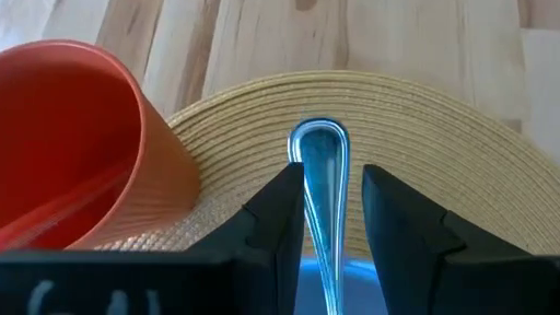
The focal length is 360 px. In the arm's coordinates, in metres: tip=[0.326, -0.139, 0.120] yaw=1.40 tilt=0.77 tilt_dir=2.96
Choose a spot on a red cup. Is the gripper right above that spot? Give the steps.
Red cup: pixel (67, 143)
Going straight down, the gripper lands at: (336, 190)
Offset right in the picture ≈ -0.130 m
Offset up in the picture ≈ 0.034 m
Picture right, in the arm's axes = (cos(yaw), sin(yaw)) = (cos(1.40), sin(1.40)) = (0.170, 0.985)
Picture up, in the arm's axes = (-sin(yaw), cos(yaw)) = (-0.985, 0.170)
Move = offset right · picture right + offset up · picture up = -0.130 · (0.170, 0.985) + 0.034 · (-0.985, 0.170) = (-0.056, -0.122) m
New position = tip + move = (0.326, -0.139) + (-0.056, -0.122) = (0.270, -0.261) m
Length of the move = √((-0.056)² + (-0.122)²) = 0.134 m
Lined up (within 0.02 m)? 0.134 ≥ 0.02, so no
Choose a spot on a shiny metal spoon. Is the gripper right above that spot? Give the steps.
Shiny metal spoon: pixel (319, 141)
Going straight down, the gripper lands at: (336, 190)
Offset right in the picture ≈ -0.006 m
Offset up in the picture ≈ 0.016 m
Picture right, in the arm's axes = (cos(yaw), sin(yaw)) = (cos(1.40), sin(1.40)) = (0.170, 0.985)
Picture up, in the arm's axes = (-sin(yaw), cos(yaw)) = (-0.985, 0.170)
Move = offset right · picture right + offset up · picture up = -0.006 · (0.170, 0.985) + 0.016 · (-0.985, 0.170) = (-0.017, -0.003) m
New position = tip + move = (0.326, -0.139) + (-0.017, -0.003) = (0.309, -0.142) m
Length of the move = √((-0.017)² + (-0.003)²) = 0.017 m
Lined up (within 0.02 m)? 0.017 < 0.02, so yes
